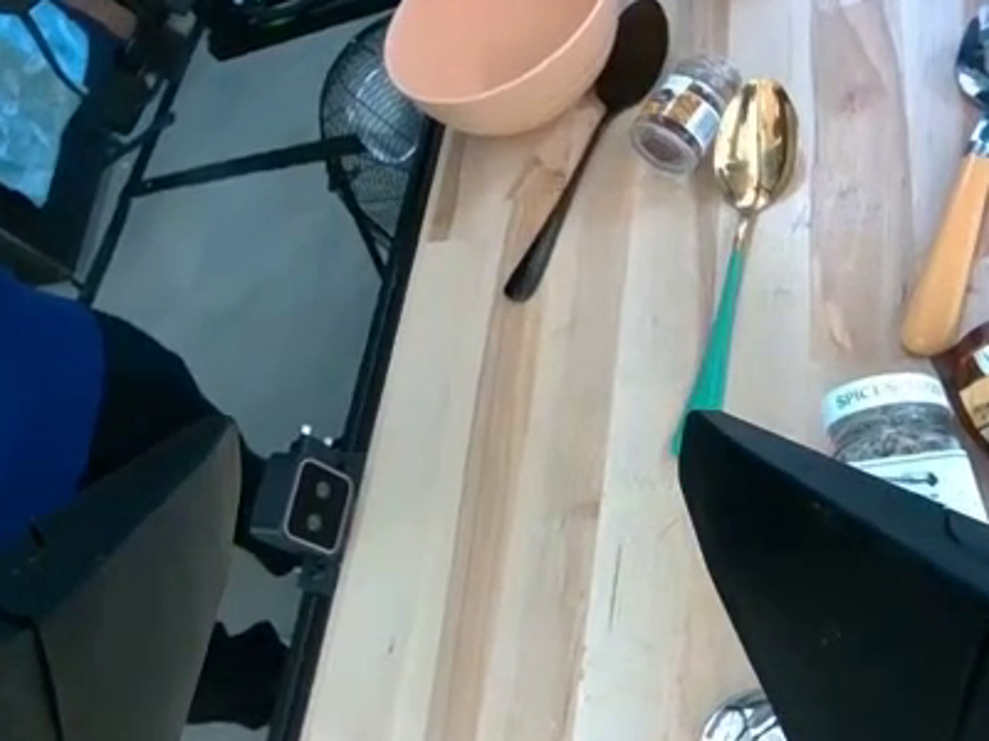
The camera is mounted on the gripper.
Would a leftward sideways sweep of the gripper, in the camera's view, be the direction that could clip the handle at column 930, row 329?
no

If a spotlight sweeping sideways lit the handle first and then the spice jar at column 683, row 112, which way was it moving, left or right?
left

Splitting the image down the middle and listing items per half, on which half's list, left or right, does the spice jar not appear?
left

